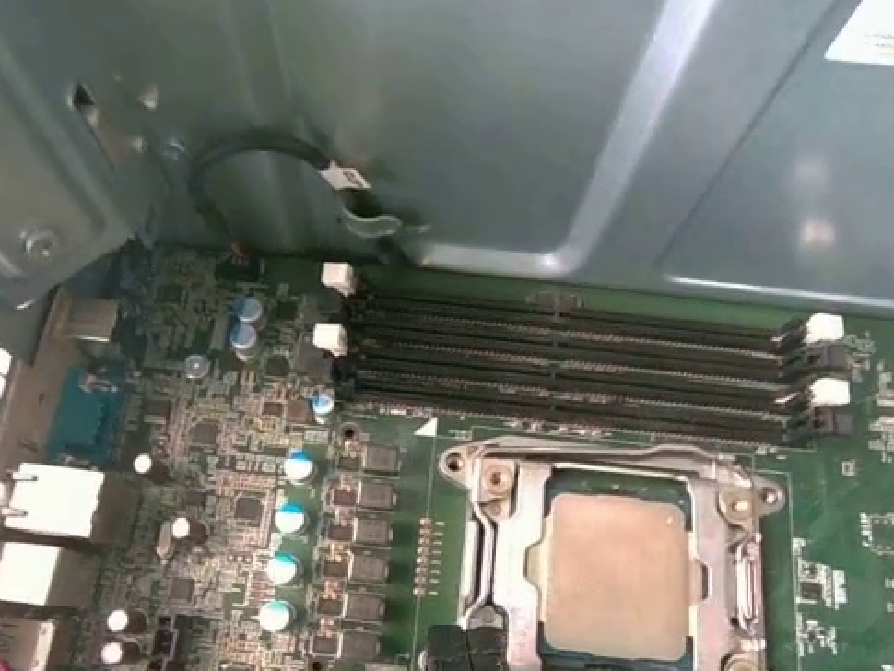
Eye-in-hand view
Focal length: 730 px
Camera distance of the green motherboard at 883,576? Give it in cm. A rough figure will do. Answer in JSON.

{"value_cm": 21}

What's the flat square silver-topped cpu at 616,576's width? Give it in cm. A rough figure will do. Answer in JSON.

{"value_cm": 4}

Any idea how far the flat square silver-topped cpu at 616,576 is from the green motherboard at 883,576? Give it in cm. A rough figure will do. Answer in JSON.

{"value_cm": 8}

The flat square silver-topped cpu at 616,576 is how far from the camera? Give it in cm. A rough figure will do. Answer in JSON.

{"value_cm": 20}

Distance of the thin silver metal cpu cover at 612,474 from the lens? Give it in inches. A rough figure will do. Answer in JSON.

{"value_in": 9}

